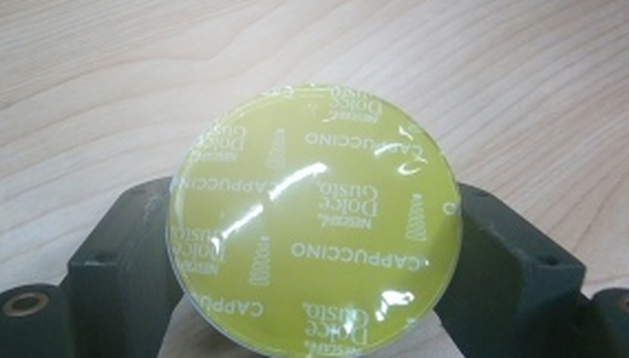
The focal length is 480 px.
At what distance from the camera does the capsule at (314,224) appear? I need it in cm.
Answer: About 8.1 centimeters.
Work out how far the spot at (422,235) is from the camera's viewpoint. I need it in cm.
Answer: About 8.4 centimeters.
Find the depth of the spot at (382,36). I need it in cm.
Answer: About 17.6 centimeters.
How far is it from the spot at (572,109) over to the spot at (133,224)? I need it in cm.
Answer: About 15.5 centimeters.
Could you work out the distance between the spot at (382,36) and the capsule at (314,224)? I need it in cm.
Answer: About 11.4 centimeters.
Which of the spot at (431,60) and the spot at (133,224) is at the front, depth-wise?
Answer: The spot at (133,224).
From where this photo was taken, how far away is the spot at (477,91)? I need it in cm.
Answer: About 17.1 centimeters.
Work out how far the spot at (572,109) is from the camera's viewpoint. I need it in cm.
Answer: About 17.3 centimeters.
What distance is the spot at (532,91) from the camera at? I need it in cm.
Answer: About 17.4 centimeters.
